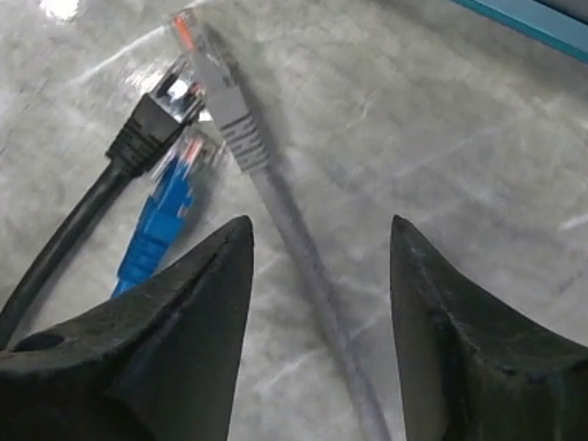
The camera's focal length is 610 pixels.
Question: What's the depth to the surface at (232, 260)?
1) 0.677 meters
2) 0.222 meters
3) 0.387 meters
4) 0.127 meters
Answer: 4) 0.127 meters

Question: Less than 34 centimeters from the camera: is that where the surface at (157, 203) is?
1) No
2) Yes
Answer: 2) Yes

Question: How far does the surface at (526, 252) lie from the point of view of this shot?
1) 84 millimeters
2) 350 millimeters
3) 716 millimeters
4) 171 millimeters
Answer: 4) 171 millimeters

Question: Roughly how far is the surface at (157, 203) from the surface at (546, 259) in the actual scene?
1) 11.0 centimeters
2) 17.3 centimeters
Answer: 1) 11.0 centimeters

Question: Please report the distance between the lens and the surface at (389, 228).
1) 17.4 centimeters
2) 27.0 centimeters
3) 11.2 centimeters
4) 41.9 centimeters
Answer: 1) 17.4 centimeters

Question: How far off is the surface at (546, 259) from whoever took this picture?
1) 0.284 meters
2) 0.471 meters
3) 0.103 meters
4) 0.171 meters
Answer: 4) 0.171 meters

